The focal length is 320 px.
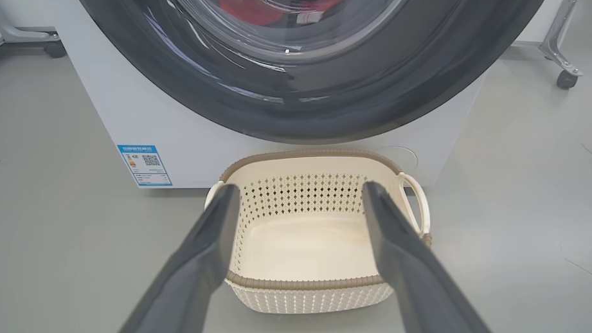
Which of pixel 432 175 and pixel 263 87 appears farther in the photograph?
pixel 432 175

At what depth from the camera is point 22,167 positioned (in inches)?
27.27

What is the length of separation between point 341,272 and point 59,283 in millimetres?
460

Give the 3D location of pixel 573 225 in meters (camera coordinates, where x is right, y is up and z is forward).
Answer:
(0.547, -0.116, 0.607)

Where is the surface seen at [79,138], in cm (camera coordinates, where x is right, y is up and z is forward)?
(-52.8, 6.8, 76.4)

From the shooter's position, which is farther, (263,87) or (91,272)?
(91,272)

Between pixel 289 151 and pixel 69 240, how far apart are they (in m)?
0.429

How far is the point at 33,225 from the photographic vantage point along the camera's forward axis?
58.4cm

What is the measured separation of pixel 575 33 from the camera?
52.27 inches

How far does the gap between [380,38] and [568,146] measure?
28.77 inches

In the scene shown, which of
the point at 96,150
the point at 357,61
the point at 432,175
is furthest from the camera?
the point at 96,150

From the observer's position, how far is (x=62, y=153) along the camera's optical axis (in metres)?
0.724

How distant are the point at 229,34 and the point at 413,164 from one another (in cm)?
38.3

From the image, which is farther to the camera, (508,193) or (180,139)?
(508,193)

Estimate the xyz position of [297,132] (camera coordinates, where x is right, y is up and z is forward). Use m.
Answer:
(0.003, 0.044, 0.402)

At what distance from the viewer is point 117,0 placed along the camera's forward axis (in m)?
0.348

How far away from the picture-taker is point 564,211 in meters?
0.630

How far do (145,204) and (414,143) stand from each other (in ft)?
1.698

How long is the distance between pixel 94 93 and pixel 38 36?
0.861m

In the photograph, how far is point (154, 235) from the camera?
22.64 inches

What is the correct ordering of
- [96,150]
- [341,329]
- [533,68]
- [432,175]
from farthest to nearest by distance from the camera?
1. [533,68]
2. [96,150]
3. [432,175]
4. [341,329]

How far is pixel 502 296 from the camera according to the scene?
0.504 metres

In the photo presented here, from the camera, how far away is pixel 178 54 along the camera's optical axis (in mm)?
387
